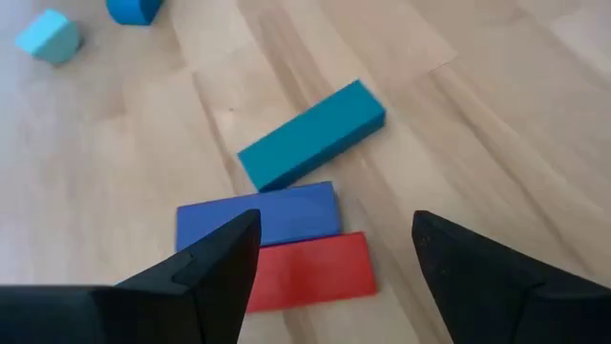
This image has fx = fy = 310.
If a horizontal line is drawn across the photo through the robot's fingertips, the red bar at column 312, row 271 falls below it.
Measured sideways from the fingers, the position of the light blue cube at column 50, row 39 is 7.5 inches to the left.
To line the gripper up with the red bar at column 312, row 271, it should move 0.3 inches to the left and 0.9 inches down.
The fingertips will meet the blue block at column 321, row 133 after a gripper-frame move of 0.2 inches to the left, 1.0 inches up and 1.9 inches forward.
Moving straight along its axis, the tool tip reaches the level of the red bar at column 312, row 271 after 0.2 inches.
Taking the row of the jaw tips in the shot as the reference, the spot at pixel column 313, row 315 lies below it.
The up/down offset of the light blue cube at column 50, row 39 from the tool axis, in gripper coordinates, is 2.8 inches up.
